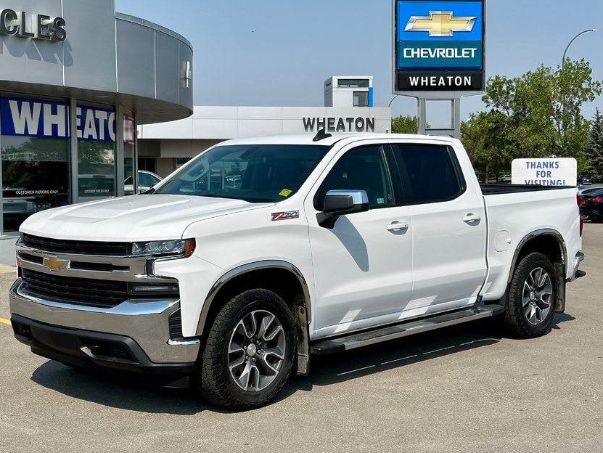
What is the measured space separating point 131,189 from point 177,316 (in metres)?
12.9

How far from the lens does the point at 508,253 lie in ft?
23.9

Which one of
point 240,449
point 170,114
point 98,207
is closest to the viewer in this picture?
point 240,449

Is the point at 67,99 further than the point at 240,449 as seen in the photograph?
Yes

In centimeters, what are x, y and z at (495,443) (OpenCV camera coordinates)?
(118, 132, 469)

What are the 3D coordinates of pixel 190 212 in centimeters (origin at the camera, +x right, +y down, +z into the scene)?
(-76, -10, 521)

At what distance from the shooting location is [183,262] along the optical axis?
4839 millimetres

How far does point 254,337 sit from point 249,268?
0.51 meters

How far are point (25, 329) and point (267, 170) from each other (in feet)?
7.16

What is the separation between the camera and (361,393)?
5739 mm

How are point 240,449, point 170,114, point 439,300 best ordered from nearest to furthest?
point 240,449
point 439,300
point 170,114

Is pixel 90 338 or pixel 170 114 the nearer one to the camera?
pixel 90 338

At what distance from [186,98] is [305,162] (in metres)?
10.9

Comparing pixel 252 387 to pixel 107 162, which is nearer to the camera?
pixel 252 387

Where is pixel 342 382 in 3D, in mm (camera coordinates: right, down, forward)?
(325, 1230, 6050)

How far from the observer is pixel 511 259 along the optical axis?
7340mm

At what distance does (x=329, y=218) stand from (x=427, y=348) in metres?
2.24

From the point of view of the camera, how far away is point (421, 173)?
21.9 feet

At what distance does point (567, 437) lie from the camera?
4.80 meters

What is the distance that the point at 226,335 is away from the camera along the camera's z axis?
5045 mm

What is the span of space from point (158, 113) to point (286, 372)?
13.6 m

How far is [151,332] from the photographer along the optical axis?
478 cm

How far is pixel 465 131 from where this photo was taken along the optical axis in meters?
61.7
